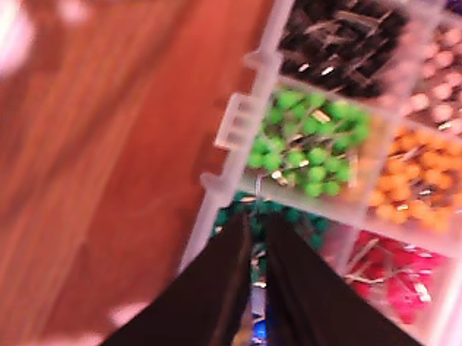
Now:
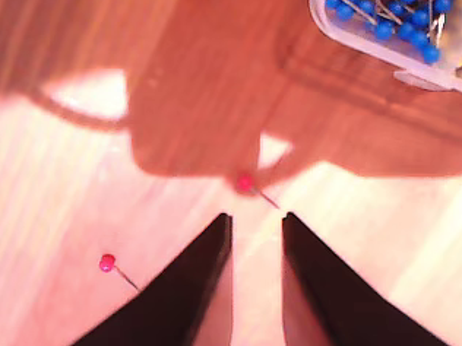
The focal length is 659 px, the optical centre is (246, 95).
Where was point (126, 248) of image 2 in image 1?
out of view
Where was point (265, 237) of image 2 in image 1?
out of view
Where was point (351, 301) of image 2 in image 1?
on the gripper
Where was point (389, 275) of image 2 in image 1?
out of view
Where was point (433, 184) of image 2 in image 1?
out of view
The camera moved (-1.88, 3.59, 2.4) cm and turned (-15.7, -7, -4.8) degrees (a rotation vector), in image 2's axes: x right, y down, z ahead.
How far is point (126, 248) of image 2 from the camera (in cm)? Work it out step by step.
Match in image 1: out of view, so can't triangulate
Depth ~ 17.6 cm
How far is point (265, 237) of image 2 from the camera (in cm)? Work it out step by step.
Match in image 1: out of view, so can't triangulate
Depth ~ 17.4 cm
